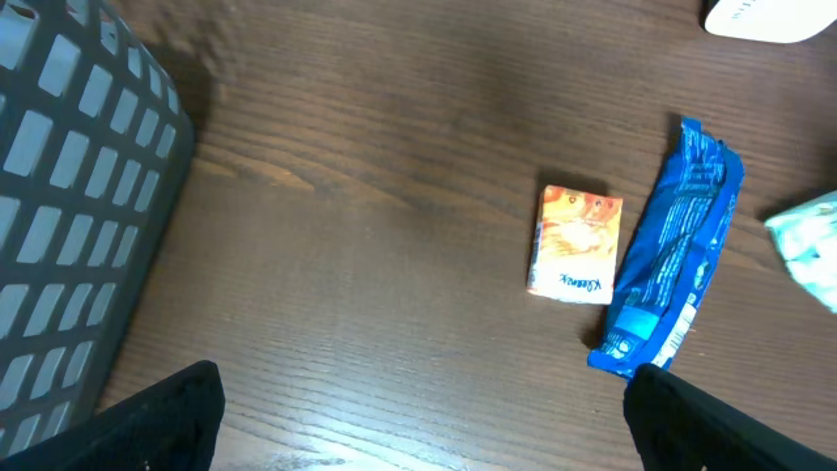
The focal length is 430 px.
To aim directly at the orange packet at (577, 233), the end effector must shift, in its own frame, down.
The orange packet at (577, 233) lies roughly 0.221 m from the fingertips.
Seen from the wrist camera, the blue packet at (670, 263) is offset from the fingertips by 0.167 m to the right.
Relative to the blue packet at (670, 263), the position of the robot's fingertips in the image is lower.
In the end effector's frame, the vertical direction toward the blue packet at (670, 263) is down.
